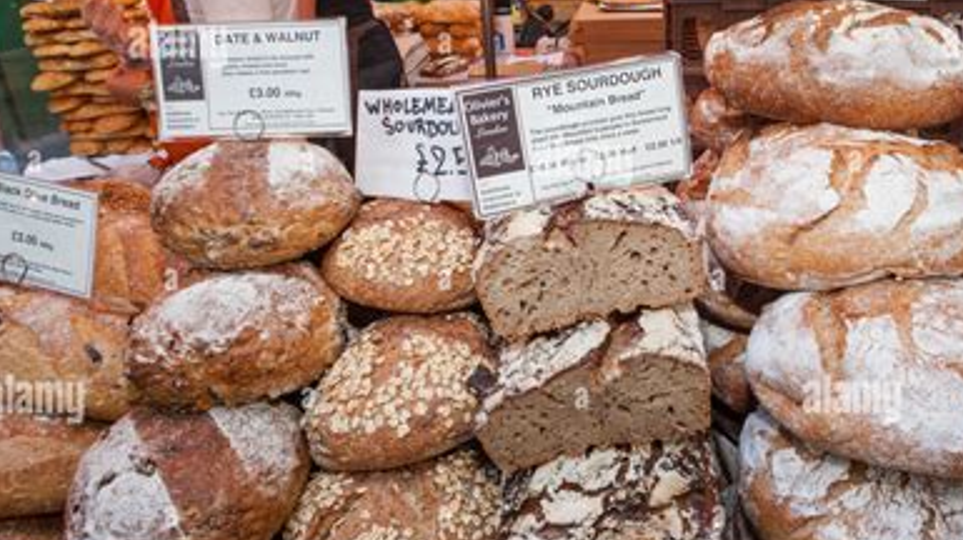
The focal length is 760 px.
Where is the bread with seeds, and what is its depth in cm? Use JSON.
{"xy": [401, 393], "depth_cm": 68.1}
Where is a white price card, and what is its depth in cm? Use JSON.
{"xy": [576, 133], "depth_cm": 74.6}
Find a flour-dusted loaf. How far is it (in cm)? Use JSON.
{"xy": [934, 381], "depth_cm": 59.1}
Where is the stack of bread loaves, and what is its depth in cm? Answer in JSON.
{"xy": [889, 306], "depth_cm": 64.9}
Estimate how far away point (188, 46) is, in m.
0.750
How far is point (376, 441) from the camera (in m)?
0.667
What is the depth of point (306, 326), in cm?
69.7
